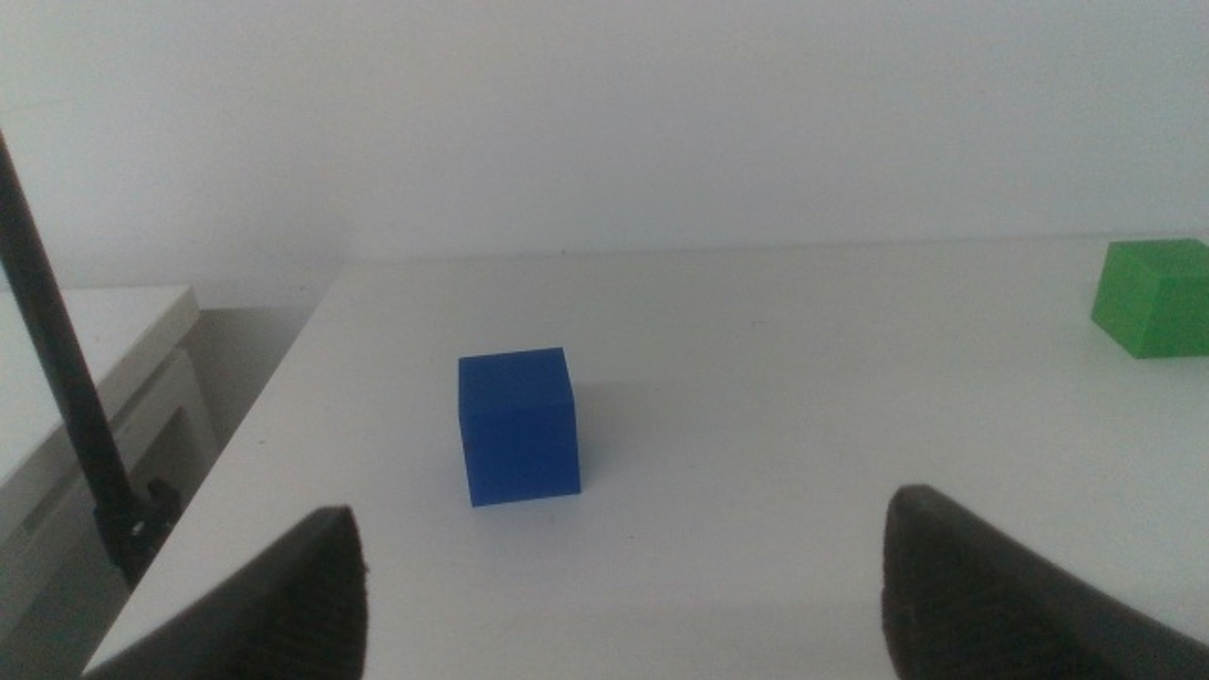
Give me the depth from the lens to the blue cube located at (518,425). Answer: 0.36m
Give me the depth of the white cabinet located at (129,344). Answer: 0.55m
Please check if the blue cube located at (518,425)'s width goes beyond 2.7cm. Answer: yes
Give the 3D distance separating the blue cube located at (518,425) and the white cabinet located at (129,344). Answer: 0.33m
